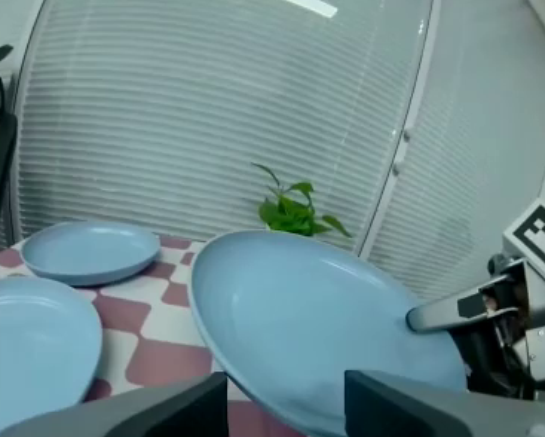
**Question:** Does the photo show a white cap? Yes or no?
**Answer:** no

**Question:** Tell me the distance from the viewpoint to the plate seen at (300,321).
**Answer:** 14.8 cm

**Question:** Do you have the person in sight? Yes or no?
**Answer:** no

